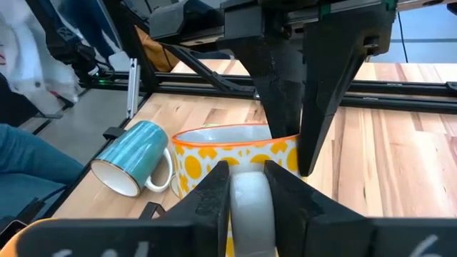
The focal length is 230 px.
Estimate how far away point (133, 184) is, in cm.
38.7
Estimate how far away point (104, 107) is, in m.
2.19
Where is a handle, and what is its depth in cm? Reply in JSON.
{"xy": [154, 188], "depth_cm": 41.1}
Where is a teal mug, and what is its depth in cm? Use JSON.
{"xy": [123, 166], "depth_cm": 36.9}
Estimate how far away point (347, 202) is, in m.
0.36
